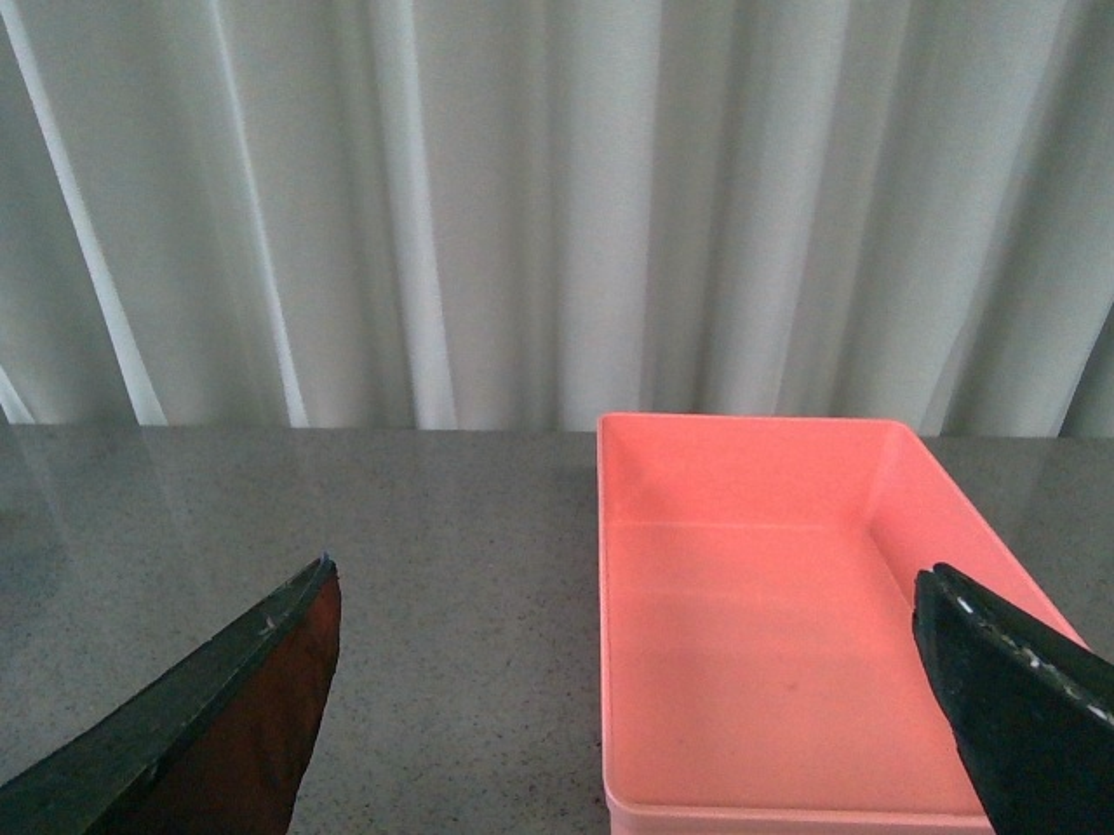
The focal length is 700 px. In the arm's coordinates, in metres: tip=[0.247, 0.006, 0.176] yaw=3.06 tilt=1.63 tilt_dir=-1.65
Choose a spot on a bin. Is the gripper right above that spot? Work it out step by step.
Bin: at (604, 607)
Spot straight below the gripper: below the image
Error right in the image ≈ 0.012 m
Error up in the image ≈ 0.206 m
Image right, in the arm's axes = (cos(yaw), sin(yaw)) = (cos(3.06), sin(3.06)) = (-0.997, 0.082)
Image up, in the arm's axes = (-sin(yaw), cos(yaw)) = (-0.082, -0.997)
Move = error right * image right + error up * image up = 0.012 * (-0.997, 0.082) + 0.206 * (-0.082, -0.997) = (-0.029, -0.204) m
New position = tip + move = (0.247, 0.006) + (-0.029, -0.204) = (0.218, -0.198) m
Length of the move = sqrt((-0.029)^2 + (-0.204)^2) = 0.206 m
Lined up (within 0.02 m)? 0.206 >= 0.02, so no
